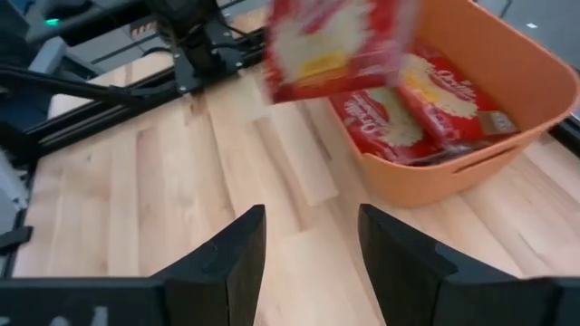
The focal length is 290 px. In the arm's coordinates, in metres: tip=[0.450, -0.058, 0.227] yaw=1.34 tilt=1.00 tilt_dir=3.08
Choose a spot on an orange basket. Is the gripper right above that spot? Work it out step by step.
Orange basket: at (526, 78)
Going straight down, the gripper lands at: (355, 313)
Error right in the image ≈ 0.193 m
Error up in the image ≈ 0.184 m
Image right, in the arm's axes = (cos(yaw), sin(yaw)) = (cos(1.34), sin(1.34)) = (0.229, 0.973)
Image up, in the arm's axes = (-sin(yaw), cos(yaw)) = (-0.973, 0.229)
Move = error right × image right + error up × image up = 0.193 × (0.229, 0.973) + 0.184 × (-0.973, 0.229) = (-0.135, 0.230) m
New position = tip + move = (0.450, -0.058) + (-0.135, 0.230) = (0.315, 0.172) m
Distance to move = √((-0.135)² + 0.230²) = 0.267 m
Lined up (within 0.02 m)? 0.267 ≥ 0.02, so no
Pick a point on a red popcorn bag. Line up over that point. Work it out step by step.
Red popcorn bag: at (337, 40)
Going straight down, the gripper lands at: (355, 313)
Error right in the image ≈ 0.019 m (as if seen from straight overhead; perspective puts the point's pixel left of the landing spot)
Error up in the image ≈ 0.160 m
Image right, in the arm's axes = (cos(yaw), sin(yaw)) = (cos(1.34), sin(1.34)) = (0.229, 0.973)
Image up, in the arm's axes = (-sin(yaw), cos(yaw)) = (-0.973, 0.229)
Move = error right × image right + error up × image up = 0.019 × (0.229, 0.973) + 0.160 × (-0.973, 0.229) = (-0.151, 0.055) m
New position = tip + move = (0.450, -0.058) + (-0.151, 0.055) = (0.299, -0.003) m
Distance to move = √((-0.151)² + 0.055²) = 0.161 m
Lined up to begin with (within 0.02 m)? 0.161 ≥ 0.02, so no
